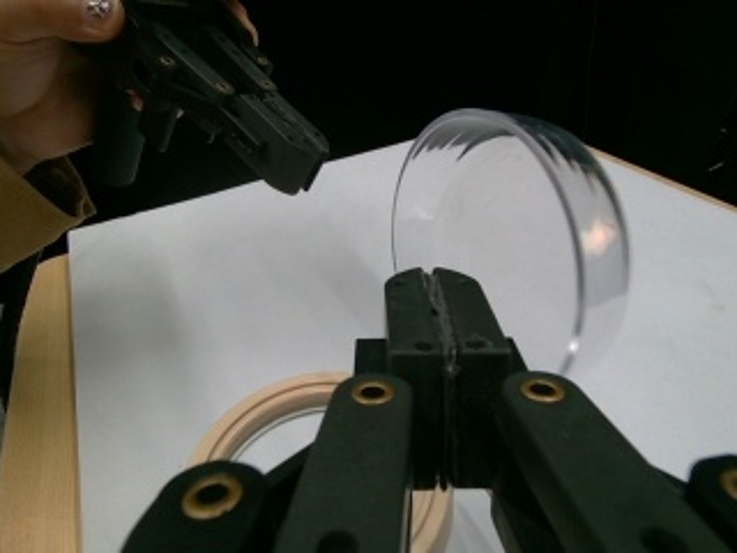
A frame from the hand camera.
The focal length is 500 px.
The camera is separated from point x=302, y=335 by 12.9 in.
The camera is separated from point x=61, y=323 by 14.2 in.
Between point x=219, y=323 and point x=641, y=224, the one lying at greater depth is point x=641, y=224.
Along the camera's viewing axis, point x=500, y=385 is 2.8 in out.
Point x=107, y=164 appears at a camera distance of 10.7 in.
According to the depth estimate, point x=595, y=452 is 2.2 in from the camera.
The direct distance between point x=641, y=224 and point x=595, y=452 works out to 15.8 in.
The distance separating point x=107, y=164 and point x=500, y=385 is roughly 10.5 in.
